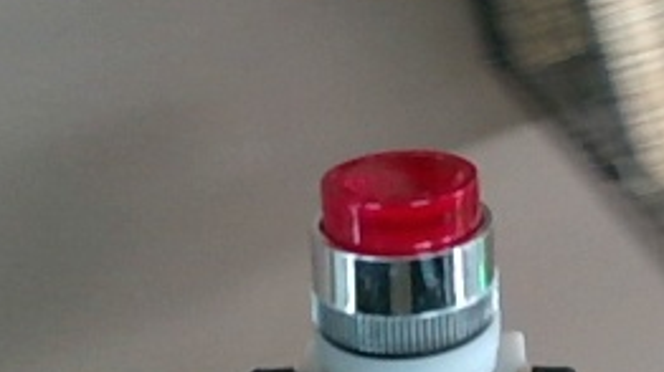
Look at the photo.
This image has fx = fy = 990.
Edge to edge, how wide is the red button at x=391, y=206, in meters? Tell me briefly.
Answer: The red button at x=391, y=206 is roughly 0.023 m across.
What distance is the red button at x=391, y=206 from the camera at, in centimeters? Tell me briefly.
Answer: The depth of the red button at x=391, y=206 is 14.1 cm.
